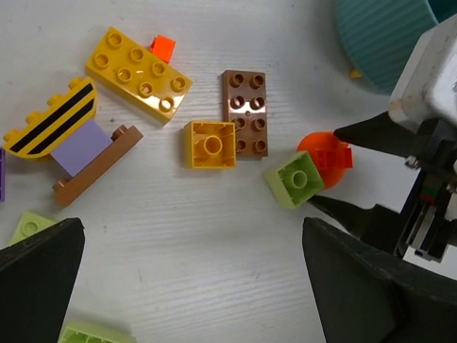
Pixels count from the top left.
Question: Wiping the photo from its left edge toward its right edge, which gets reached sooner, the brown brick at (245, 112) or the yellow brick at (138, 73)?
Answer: The yellow brick

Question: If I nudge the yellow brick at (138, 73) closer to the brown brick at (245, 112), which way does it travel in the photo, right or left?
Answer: Right

